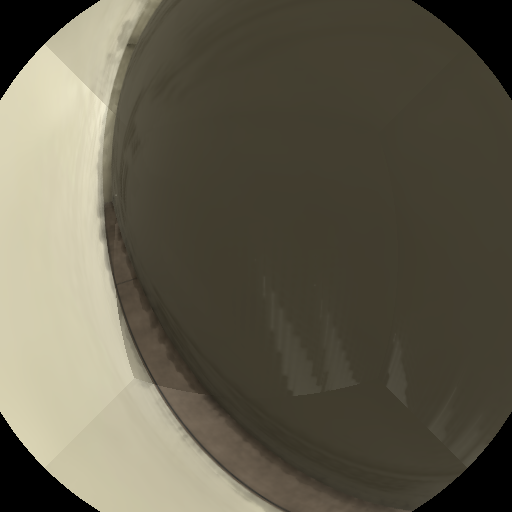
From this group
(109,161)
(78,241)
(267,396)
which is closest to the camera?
(78,241)

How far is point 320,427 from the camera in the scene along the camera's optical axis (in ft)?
0.493

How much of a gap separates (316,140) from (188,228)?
0.198 metres

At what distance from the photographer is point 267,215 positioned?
0.444 ft

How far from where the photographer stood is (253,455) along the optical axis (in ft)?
1.034

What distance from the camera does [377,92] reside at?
54 millimetres

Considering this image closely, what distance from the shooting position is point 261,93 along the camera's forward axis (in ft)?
0.341

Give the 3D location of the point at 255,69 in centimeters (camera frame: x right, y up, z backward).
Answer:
(0.0, 16.3, -9.7)

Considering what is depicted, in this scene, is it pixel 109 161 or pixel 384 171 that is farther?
pixel 109 161

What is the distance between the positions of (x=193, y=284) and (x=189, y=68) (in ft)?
1.159

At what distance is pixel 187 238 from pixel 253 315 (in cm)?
14.5

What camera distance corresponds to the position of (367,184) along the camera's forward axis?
0.262 ft

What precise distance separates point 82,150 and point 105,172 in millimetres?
2958

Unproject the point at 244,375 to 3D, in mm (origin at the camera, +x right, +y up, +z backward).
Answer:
(-18, -188, -241)

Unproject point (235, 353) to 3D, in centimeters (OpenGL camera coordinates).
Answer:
(-3.0, -14.3, -23.7)

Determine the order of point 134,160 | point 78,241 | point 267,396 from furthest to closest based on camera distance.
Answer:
point 134,160, point 267,396, point 78,241

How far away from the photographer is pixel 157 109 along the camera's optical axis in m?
0.257

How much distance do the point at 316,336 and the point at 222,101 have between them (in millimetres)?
236

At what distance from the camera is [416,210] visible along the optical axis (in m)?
0.064

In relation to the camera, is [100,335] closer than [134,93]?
Yes

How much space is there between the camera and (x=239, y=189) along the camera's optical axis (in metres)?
0.149

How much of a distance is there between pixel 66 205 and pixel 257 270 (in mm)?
229

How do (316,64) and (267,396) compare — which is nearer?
(316,64)
